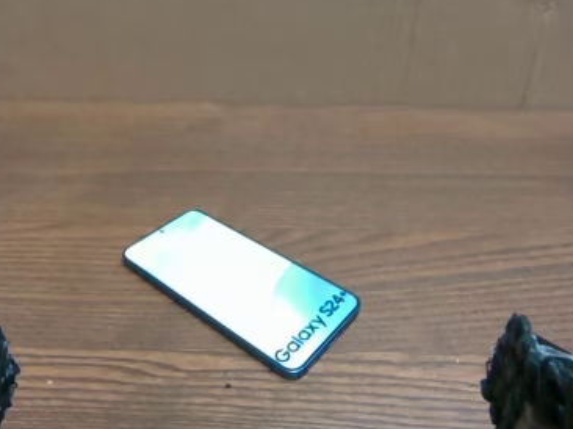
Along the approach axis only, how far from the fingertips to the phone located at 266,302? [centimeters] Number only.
18.6
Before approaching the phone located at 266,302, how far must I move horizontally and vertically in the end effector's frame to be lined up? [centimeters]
right: 0.5; down: 14.7
